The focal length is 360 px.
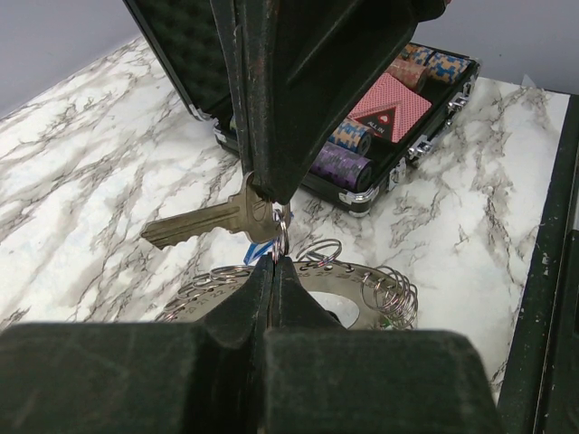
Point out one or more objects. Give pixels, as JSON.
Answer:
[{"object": "silver key", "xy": [213, 221]}, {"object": "keyring", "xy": [361, 281]}, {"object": "small split ring", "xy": [282, 233]}]

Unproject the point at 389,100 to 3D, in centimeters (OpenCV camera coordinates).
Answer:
(11.8, -14.6, 42.8)

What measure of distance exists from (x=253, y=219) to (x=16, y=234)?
38.5 cm

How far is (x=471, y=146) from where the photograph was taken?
1.358 feet

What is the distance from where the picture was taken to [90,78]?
0.581 meters

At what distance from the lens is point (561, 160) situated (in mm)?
391

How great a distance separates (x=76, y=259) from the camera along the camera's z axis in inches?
13.86

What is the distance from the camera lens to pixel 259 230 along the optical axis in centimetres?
12.4

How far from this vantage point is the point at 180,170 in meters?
0.423

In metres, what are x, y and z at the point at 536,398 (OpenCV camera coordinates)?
(0.176, 0.127, 0.252)

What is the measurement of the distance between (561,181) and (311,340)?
447 mm

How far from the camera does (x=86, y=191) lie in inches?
16.22

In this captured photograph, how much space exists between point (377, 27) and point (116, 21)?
692mm

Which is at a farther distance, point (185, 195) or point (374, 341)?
point (185, 195)

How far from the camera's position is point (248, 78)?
0.351 ft

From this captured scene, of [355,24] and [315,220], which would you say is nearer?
[355,24]

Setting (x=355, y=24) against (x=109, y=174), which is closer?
(x=355, y=24)
